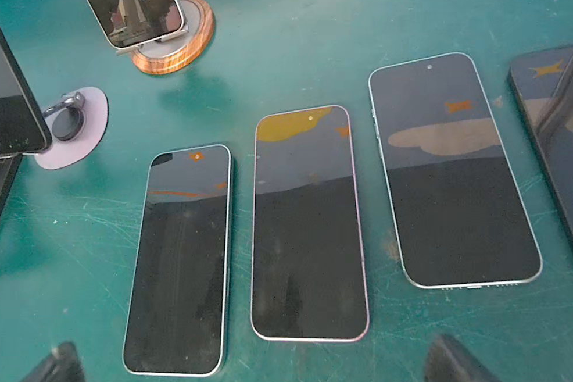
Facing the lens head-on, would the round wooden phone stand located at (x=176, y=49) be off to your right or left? Right
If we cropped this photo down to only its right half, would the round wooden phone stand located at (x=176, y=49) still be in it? No
